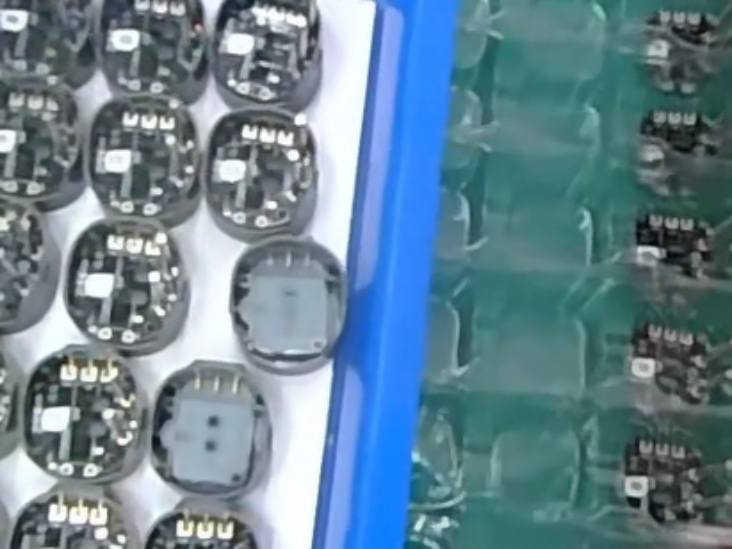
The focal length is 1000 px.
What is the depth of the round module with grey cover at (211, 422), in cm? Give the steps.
Endpoints: (211, 361), (211, 498)
Physical span ≈ 2.9 cm
Span in pixels = 498 − 361 = 137 px
Distance = focal length × physical span / span in pixels = 1000 × 2.9 / 137 = 21.2 cm
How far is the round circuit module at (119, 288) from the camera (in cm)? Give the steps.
Endpoints: (126, 219), (126, 355)
Physical span ≈ 2.9 cm
Span in pixels = 355 − 219 = 136 px
Distance = focal length × physical span / span in pixels = 1000 × 2.9 / 136 = 21.3 cm
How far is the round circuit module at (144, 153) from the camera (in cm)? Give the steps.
Endpoints: (145, 95), (145, 219)
Physical span ≈ 2.7 cm
Span in pixels = 219 − 95 = 124 px
Distance = focal length × physical span / span in pixels = 1000 × 2.7 / 124 = 21.8 cm
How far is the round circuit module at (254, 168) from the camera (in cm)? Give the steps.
Endpoints: (259, 110), (259, 240)
Physical span ≈ 2.9 cm
Span in pixels = 240 − 110 = 130 px
Distance = focal length × physical span / span in pixels = 1000 × 2.9 / 130 = 22.3 cm
